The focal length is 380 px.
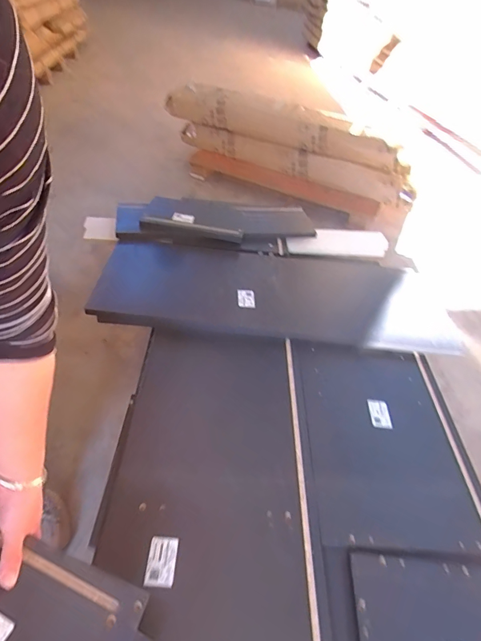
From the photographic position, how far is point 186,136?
6.361ft

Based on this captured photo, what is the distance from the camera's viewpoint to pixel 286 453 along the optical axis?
0.71m

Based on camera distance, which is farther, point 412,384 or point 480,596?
point 412,384

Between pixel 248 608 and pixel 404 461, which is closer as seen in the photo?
pixel 248 608

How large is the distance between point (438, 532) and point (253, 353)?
18.47 inches

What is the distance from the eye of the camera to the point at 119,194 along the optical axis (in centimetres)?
203.8

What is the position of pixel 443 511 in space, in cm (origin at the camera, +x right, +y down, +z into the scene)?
(35.3, 33.3, 66.1)

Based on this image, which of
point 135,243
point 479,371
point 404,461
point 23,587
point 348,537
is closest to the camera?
point 23,587

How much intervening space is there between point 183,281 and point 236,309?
177 mm

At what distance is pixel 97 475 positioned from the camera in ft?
2.86

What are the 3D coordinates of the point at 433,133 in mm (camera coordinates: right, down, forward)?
(1082, -1050, 2127)

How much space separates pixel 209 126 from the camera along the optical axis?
6.029ft

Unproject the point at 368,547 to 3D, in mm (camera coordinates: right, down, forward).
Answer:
(206, 365, 609)

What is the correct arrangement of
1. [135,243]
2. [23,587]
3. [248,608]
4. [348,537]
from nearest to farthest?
[23,587] → [248,608] → [348,537] → [135,243]

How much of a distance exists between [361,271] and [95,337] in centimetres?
83.6

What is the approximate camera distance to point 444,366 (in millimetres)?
1207

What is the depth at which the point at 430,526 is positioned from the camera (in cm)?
64.4

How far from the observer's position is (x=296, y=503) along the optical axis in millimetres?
653

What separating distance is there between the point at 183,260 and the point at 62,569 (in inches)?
30.39

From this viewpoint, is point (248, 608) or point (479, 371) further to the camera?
point (479, 371)

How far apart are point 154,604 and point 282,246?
89.8 cm

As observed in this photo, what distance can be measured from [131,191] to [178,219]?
1078 mm

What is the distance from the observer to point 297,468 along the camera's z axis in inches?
27.45
